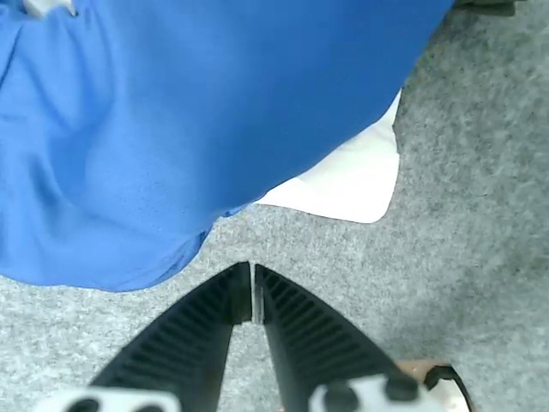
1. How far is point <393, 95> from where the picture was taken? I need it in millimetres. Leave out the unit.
138
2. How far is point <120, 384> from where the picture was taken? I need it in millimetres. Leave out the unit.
79
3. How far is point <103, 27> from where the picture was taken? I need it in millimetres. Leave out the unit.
99
